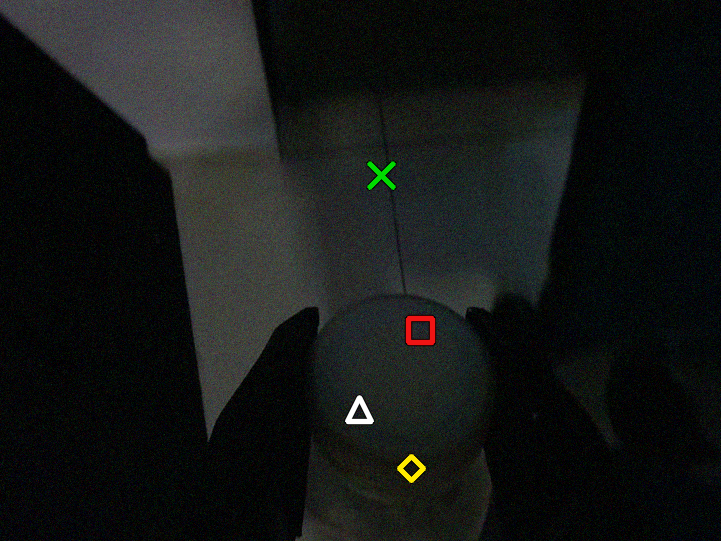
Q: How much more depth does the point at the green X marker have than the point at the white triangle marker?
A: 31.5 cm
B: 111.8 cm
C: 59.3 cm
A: C
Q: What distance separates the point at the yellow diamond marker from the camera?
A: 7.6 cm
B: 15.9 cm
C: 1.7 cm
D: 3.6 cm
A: A
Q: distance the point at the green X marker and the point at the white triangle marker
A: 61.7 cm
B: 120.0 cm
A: A
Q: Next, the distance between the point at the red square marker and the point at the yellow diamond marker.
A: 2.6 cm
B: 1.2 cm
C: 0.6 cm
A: A
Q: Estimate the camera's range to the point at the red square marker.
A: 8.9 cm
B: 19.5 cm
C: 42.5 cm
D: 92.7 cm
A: A
